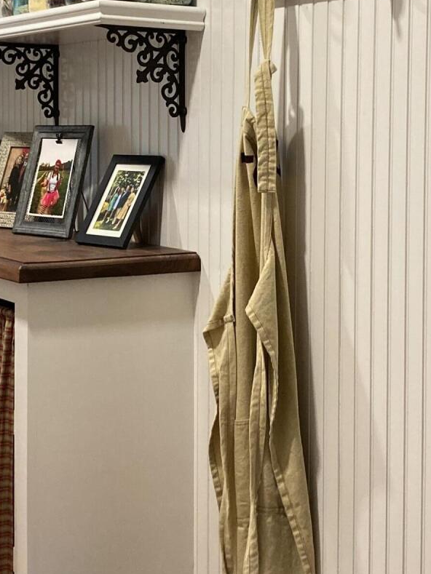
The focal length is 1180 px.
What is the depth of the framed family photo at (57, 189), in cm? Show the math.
Edge pixels: (64, 125), (43, 236)
Physical span ≈ 25.8 cm
Apparent span = sqrt((64 - 43)^2 + (236 - 125)^2) = 113 px
Depth = focal length * physical span / apparent span = 1180 * 25.8 / 113 = 269.4 cm
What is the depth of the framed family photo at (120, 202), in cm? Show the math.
Edge pixels: (140, 154), (99, 246)
Physical span ≈ 21.9 cm
Apparent span = sqrt((140 - 99)^2 + (246 - 154)^2) = 101 px
Depth = focal length * physical span / apparent span = 1180 * 21.9 / 101 = 255.9 cm
